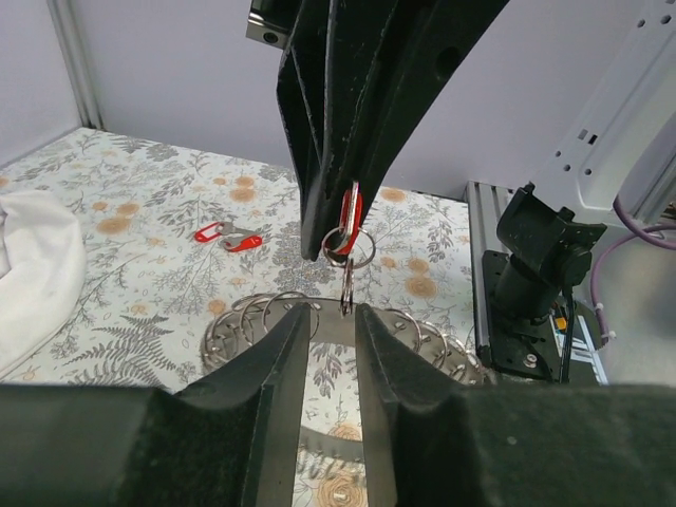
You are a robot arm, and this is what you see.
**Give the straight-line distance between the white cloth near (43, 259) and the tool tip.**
431 millimeters.

